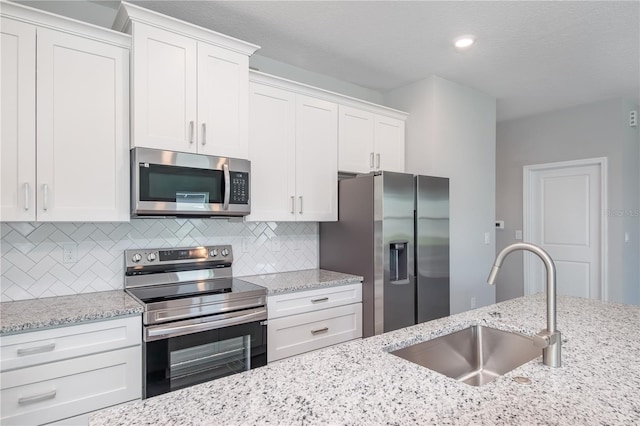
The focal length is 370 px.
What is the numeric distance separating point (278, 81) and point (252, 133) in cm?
45

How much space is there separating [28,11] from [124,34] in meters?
0.42

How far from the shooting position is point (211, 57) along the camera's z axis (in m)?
2.32

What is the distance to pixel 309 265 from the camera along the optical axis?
3.21m

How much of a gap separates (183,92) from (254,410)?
1.91 meters

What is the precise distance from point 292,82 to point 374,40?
68cm

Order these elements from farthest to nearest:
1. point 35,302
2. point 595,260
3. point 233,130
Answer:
point 595,260, point 233,130, point 35,302

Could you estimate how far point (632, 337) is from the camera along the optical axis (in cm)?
144

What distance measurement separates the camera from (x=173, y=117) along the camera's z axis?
218 centimetres

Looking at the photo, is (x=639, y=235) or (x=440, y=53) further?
(x=639, y=235)

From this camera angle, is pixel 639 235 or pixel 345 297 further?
pixel 639 235

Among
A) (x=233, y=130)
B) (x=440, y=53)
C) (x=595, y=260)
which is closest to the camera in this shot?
(x=233, y=130)

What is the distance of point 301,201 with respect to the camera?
9.37 ft

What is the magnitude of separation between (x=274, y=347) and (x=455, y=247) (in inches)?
81.1

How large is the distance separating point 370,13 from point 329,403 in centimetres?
229

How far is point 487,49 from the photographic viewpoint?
9.40 ft

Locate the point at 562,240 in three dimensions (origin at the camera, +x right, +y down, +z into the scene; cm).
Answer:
(298, 34, 456)

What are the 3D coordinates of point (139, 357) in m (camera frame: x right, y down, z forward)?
(-0.89, 0.71, 1.83)

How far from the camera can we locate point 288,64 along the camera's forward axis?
3232mm

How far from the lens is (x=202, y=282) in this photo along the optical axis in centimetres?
249

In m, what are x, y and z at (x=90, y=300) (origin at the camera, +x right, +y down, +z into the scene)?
(-1.23, 0.47, 1.98)

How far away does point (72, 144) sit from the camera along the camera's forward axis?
75.7 inches

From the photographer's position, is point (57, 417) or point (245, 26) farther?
point (245, 26)
